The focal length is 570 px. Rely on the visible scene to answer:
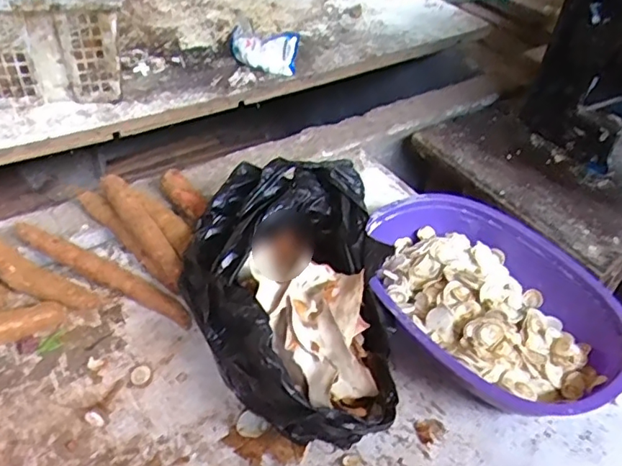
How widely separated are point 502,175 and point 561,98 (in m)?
0.14

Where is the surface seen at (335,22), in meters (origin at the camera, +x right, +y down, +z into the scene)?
(0.049, -0.430, 1.159)

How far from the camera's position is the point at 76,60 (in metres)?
0.82

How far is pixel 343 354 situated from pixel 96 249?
368 mm

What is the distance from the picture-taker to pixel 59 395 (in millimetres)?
553

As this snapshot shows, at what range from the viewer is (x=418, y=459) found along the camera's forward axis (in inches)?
20.46

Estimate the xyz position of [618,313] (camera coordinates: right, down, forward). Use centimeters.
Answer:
(30.6, 8.0, 56.6)

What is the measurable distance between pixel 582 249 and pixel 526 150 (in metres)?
0.21

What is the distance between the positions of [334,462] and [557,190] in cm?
51.1

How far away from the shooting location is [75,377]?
568mm

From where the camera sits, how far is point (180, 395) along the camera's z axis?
0.56m

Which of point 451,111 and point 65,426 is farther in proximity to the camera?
point 451,111

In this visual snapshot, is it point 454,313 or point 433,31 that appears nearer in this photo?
point 454,313

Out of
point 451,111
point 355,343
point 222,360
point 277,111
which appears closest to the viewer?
point 222,360

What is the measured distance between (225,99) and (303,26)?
31.4cm

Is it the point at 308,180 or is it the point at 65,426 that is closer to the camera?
the point at 65,426

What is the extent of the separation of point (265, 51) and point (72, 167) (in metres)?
0.79

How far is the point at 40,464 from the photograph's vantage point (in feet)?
1.65

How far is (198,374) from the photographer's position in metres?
0.58

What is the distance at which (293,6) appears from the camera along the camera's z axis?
1213 mm

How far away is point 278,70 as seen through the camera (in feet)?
3.19

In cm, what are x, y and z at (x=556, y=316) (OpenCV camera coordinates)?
(27.2, 9.2, 63.0)

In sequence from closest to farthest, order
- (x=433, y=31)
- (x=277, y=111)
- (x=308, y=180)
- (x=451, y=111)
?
(x=308, y=180) → (x=451, y=111) → (x=433, y=31) → (x=277, y=111)
